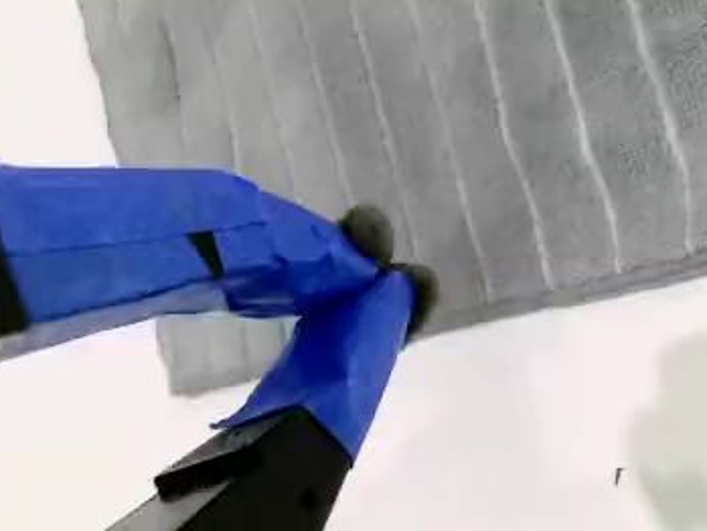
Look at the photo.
For the whole towel seen at 477,11 and point 391,424, whose distance to the camera is larger?
Answer:
point 391,424
What is the distance between the camera and point 543,369, in centimeters? Digits only.
Answer:
29.6
Let me know the depth of point 128,473. Report lengths in centimeters. Digits only.
Answer:
45.3
